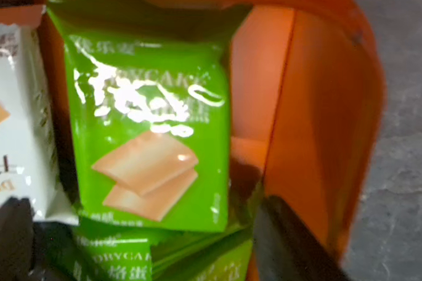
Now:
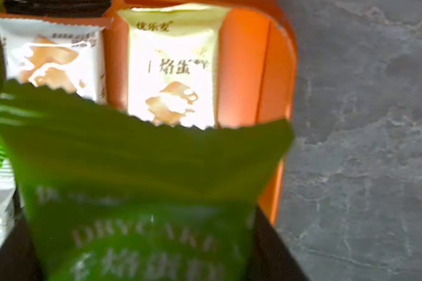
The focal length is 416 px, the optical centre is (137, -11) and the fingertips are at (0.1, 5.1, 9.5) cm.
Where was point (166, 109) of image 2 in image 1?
[149, 159]
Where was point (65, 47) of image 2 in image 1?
out of view
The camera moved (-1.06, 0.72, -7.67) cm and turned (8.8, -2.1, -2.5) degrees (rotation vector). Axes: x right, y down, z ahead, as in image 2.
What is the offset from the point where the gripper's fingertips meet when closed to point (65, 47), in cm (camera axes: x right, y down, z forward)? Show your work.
Match in image 1: out of view, so can't triangulate
Depth by eye ~ 18.2 cm
Right of the camera = (x - centre x) * depth / focal length = (65 - 137) * 18.2 / 416 = -3.1 cm
Down from the camera = (y - centre y) * depth / focal length = (47 - (-11)) * 18.2 / 416 = 2.5 cm
From the fingertips = (right, down, depth) - fingertips = (-3.1, 2.5, 18.2) - (0.1, 5.1, 9.5) = (-3.2, -2.6, 8.7) cm
Would closing now pinch that exact spot? no
